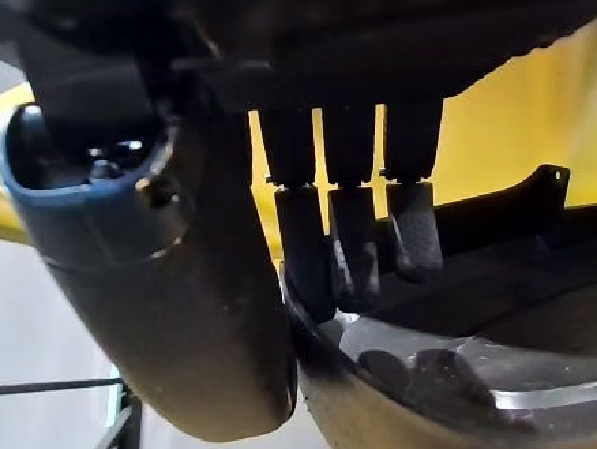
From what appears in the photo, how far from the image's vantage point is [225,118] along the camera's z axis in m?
0.066

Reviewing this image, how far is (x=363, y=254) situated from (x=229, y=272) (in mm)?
53

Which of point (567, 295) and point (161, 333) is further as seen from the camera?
point (567, 295)

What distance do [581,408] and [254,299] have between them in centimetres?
6.2

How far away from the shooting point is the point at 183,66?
0.187 feet

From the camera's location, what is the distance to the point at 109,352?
2.74 inches

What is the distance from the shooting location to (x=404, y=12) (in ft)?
0.174

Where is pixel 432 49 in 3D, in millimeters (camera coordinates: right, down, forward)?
(18, -23, 57)

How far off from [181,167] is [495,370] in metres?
0.090

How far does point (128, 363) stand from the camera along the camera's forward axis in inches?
2.78

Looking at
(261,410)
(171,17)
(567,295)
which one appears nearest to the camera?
(171,17)

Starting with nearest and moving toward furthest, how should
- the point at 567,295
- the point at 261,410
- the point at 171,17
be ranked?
the point at 171,17 < the point at 261,410 < the point at 567,295

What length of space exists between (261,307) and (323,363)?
26 millimetres

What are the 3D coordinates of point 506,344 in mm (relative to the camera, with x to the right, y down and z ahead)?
(60, 34, 115)

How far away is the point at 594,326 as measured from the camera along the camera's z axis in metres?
0.124

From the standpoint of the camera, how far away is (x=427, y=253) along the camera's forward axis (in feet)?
0.372

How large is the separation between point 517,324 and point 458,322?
19mm

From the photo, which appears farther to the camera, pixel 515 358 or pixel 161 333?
pixel 515 358

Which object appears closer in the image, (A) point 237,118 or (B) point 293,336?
(A) point 237,118

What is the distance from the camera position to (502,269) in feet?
0.516

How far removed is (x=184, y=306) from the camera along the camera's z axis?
0.065 meters

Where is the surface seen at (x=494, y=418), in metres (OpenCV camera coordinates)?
(0.035, 0.035, 0.071)
